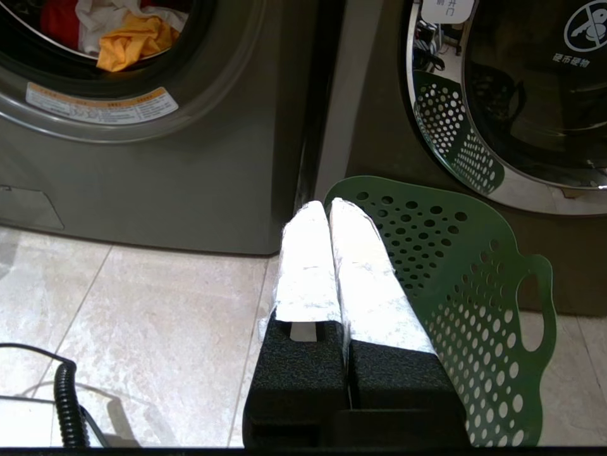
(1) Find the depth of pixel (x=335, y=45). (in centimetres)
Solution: Around 52.6 cm
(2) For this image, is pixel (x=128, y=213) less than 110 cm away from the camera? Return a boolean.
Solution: True
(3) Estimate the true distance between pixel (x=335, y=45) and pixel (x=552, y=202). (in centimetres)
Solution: Around 38.8 cm
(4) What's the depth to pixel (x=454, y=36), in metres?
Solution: Around 0.452 m
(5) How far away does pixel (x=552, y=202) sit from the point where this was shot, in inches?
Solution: Around 23.8 in
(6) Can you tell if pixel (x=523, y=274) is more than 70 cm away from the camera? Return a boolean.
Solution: False
